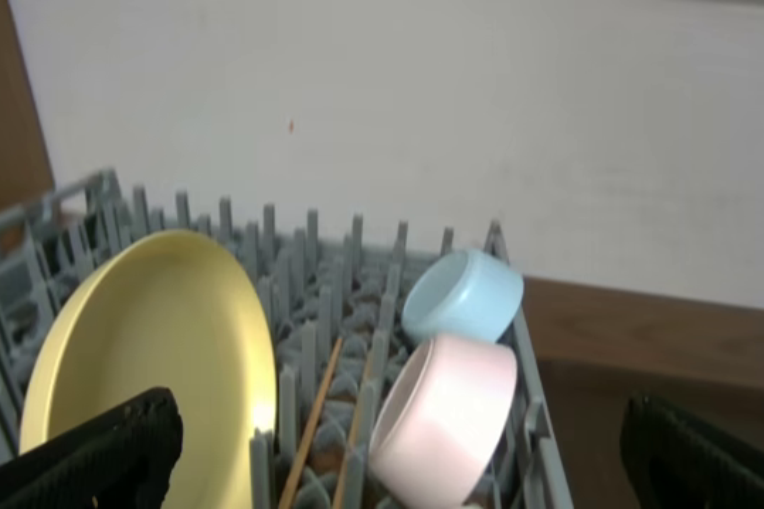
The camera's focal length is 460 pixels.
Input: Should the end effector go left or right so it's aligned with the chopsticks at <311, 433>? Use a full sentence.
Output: With respect to the fingers, the chopsticks at <311, 433> is located on the left.
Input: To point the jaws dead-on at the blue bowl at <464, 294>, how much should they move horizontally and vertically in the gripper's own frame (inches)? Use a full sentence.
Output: To line the gripper up with the blue bowl at <464, 294> in its own frame, it should move 2in right and 5in down.
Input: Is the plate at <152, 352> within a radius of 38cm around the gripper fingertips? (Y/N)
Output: Y
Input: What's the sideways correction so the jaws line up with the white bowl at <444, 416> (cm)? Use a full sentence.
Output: The side offset from the fingertips to the white bowl at <444, 416> works out to 3cm right.
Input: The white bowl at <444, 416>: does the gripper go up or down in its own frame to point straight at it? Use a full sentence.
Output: To aim directly at the white bowl at <444, 416>, the end effector must shift, in its own frame, down.
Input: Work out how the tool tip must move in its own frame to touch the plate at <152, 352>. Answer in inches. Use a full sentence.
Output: In the end effector's own frame, reaching the plate at <152, 352> takes a move of 5in left, 3in down and 5in forward.
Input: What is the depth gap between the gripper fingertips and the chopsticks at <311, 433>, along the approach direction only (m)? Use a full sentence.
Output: In the gripper's forward direction, the gap from the tips to the chopsticks at <311, 433> measures 0.18m.
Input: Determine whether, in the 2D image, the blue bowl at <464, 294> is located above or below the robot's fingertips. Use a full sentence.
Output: In the 2D image, the blue bowl at <464, 294> is above the robot's fingertips.
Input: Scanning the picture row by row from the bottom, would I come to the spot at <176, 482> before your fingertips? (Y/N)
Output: Y.
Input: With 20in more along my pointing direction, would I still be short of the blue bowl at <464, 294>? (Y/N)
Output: N
